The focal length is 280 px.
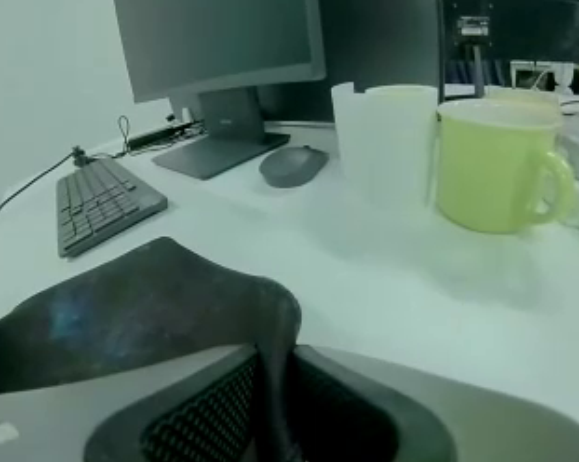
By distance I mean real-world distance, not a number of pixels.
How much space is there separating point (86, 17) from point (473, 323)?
1.629 meters

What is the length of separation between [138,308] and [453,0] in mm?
670

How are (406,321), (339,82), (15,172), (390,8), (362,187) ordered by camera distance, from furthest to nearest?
(15,172) → (339,82) → (390,8) → (362,187) → (406,321)

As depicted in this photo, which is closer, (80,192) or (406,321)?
(406,321)

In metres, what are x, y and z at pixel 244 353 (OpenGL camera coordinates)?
(-0.016, -0.046, -0.100)

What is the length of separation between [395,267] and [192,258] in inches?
6.12

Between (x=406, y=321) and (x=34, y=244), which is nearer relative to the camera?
(x=406, y=321)

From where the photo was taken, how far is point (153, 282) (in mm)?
201

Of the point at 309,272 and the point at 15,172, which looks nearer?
the point at 309,272

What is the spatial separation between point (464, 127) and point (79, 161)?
0.767m

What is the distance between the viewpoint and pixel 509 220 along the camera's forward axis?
18.1cm

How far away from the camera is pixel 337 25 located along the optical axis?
1.198 ft

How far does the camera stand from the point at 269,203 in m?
0.289

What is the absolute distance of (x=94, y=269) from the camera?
0.737ft

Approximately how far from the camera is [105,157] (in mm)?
594

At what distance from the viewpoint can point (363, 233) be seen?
224 millimetres

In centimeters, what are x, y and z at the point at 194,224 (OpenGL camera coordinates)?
(-9.6, 0.6, -27.4)

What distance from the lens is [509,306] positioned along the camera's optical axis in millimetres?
143

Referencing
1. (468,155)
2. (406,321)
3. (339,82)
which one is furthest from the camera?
(339,82)

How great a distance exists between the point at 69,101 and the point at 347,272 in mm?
1456

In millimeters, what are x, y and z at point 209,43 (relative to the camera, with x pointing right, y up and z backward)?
(-101, 239, -305)

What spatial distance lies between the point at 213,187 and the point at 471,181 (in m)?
0.285

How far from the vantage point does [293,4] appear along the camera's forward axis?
21.0 centimetres
